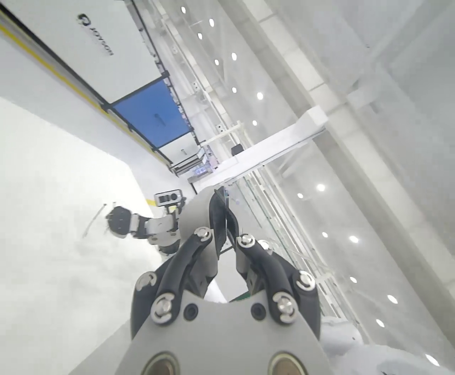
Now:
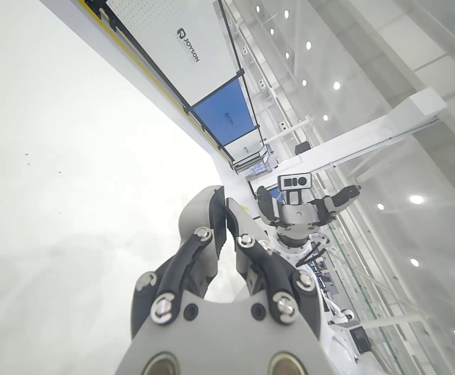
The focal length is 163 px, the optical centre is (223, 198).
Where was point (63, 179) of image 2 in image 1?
out of view
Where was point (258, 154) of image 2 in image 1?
[196, 156]
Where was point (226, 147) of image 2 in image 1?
[161, 149]
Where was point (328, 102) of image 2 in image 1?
[254, 109]
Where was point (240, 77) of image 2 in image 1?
[166, 79]
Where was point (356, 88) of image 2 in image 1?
[273, 99]
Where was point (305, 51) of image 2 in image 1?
[232, 61]
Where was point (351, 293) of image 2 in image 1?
hidden
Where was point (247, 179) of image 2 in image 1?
[190, 181]
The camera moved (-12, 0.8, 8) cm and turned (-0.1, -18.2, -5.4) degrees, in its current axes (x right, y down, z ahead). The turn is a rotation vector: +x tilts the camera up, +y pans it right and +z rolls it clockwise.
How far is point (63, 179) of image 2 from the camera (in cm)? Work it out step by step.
Same point in image 1: out of view, so can't triangulate
Depth by eye: about 18.4 cm
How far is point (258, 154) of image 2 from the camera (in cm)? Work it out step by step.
Same point in image 1: (196, 156)
Lens distortion: small
With the camera's turn undone = (196, 156) rotated by (0.1, 18.2, 5.4) degrees = (252, 156)
Disparity in x = 252 - 258 = -6 px, too small to triangulate
Depth by eye: about 419.6 cm
